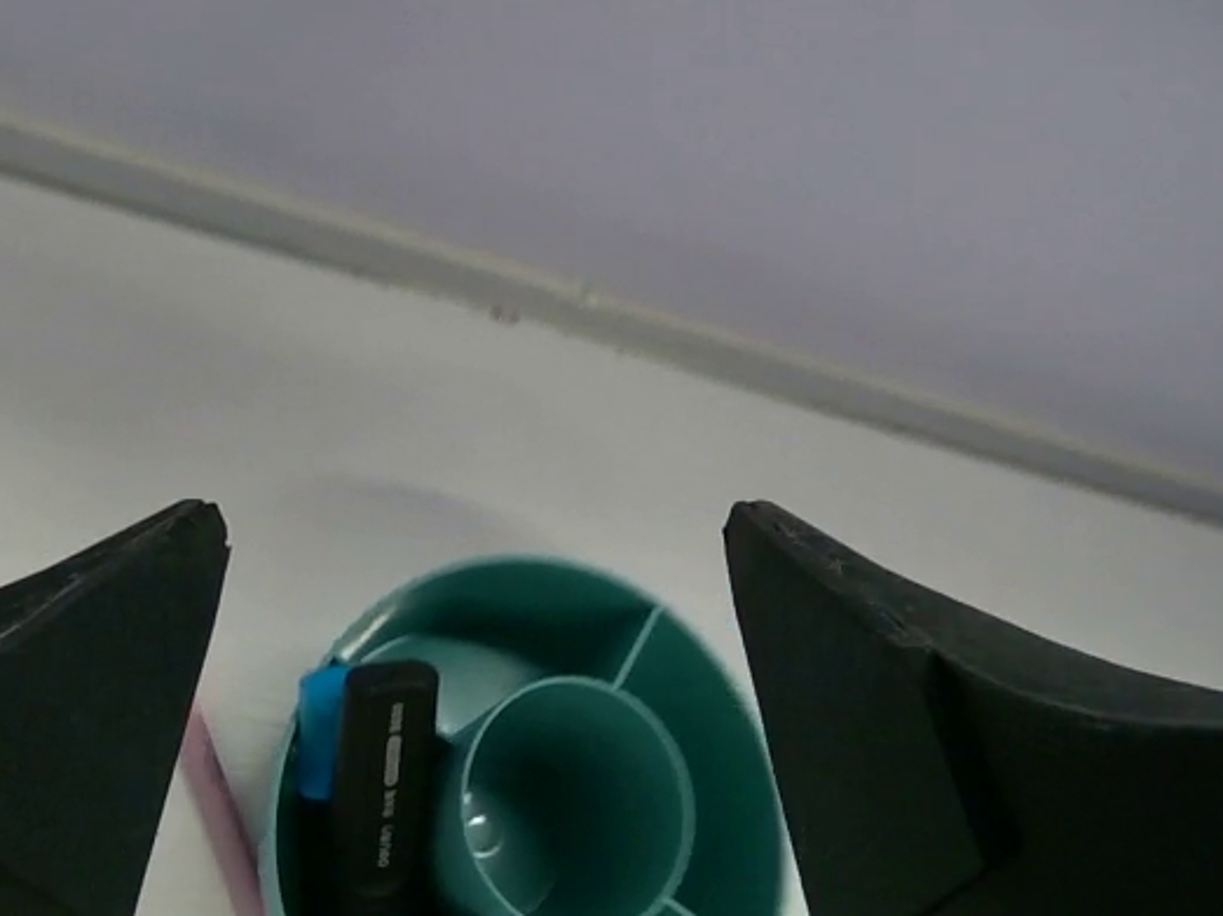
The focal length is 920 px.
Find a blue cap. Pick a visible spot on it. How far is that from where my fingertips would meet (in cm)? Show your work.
Where the fingertips would meet: pixel (471, 518), depth ≈ 14.9 cm
Blue cap: pixel (322, 687), depth ≈ 23.8 cm
Ahead = object depth - fingertip depth = 23.8 - 14.9 = 8.9 cm
Right of the fingertips ≈ -4.2 cm
Down from the fingertips ≈ 5.4 cm
Straight-line distance = √(ahead² + right² + down²) = √(8.9² + (-4.2)² + 5.4²) = 11.2 cm
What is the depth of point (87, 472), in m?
0.35
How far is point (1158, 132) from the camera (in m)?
0.36
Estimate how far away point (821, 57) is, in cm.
35.2
